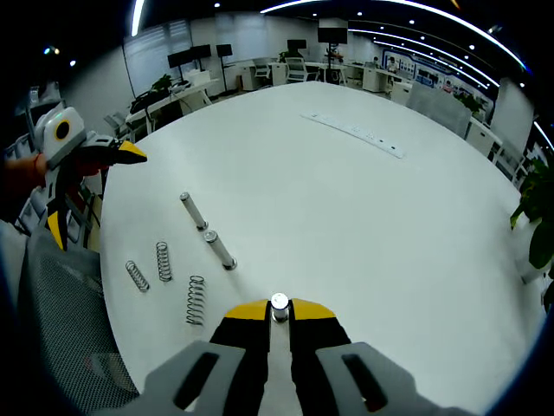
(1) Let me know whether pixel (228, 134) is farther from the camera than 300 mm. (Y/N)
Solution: Y
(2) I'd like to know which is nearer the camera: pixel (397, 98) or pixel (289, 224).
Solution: pixel (289, 224)
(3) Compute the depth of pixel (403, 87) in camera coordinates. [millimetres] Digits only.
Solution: 1527
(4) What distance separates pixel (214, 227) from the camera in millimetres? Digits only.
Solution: 228
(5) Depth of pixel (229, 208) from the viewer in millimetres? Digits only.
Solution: 248
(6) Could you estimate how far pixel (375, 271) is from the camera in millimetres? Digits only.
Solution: 174
